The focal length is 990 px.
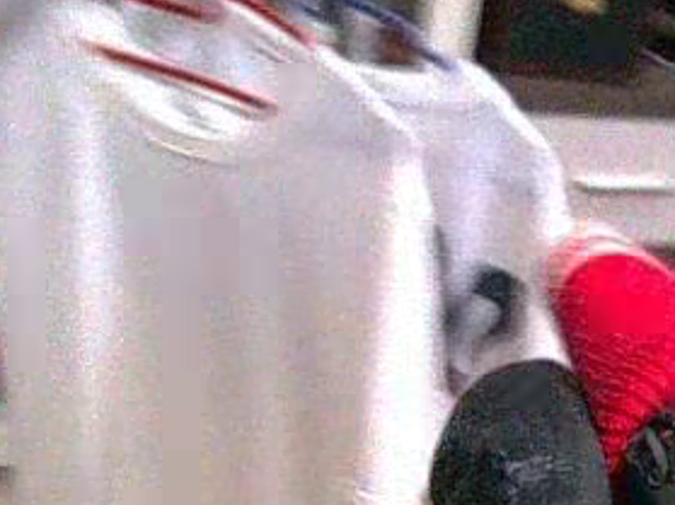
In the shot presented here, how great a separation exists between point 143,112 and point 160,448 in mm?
233

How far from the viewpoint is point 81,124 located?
2.060 feet

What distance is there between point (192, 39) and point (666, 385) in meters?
0.537

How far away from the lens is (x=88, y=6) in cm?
61.2

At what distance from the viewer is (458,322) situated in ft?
2.029

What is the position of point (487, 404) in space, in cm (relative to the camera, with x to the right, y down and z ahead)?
(1.2, 1.3, 8.0)

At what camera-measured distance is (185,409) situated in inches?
26.39

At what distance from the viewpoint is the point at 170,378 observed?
66.8 centimetres

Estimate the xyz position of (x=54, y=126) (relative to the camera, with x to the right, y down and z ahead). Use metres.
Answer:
(-0.167, -0.074, 0.639)

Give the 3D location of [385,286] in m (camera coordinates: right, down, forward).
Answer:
(0.027, 0.019, 0.538)

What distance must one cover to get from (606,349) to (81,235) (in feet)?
1.942

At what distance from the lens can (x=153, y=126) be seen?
604 millimetres

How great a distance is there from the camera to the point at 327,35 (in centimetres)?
60.3

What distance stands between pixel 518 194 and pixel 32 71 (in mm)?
300

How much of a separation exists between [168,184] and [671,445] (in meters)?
0.558

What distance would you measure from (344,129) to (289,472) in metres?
0.231

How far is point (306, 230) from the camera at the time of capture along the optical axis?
1.861ft

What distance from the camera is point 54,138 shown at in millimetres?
641
